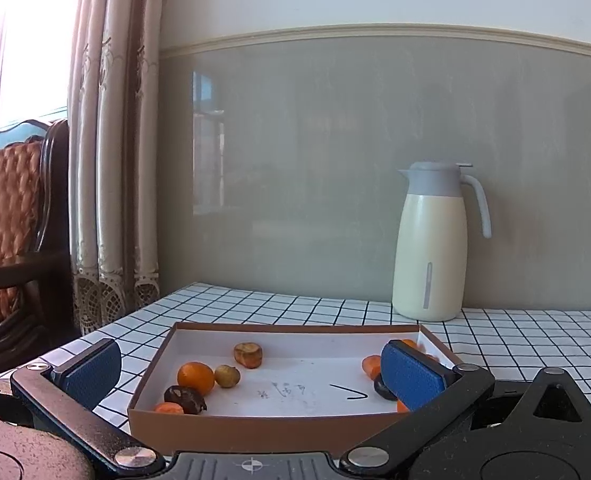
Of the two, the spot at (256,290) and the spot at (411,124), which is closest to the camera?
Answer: the spot at (411,124)
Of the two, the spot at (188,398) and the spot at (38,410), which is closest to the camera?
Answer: the spot at (38,410)
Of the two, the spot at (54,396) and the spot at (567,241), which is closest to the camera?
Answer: the spot at (54,396)
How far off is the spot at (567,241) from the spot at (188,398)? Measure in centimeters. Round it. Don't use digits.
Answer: seventy-eight centimetres
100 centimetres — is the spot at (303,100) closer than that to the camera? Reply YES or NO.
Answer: YES
